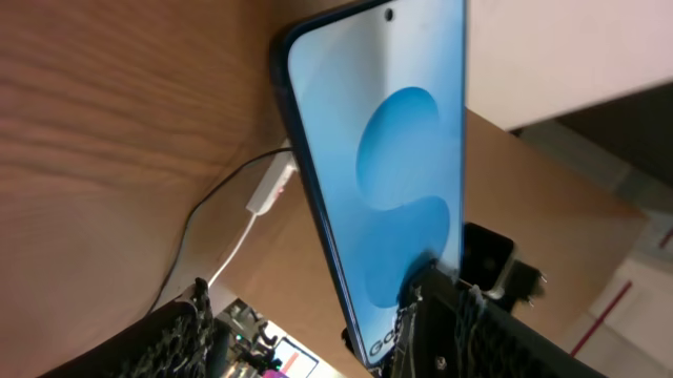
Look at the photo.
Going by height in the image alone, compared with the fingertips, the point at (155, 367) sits lower.
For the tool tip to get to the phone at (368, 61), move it 0.9 cm right, 6.3 cm up and 2.7 cm forward.
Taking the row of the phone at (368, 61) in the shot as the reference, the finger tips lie below it.
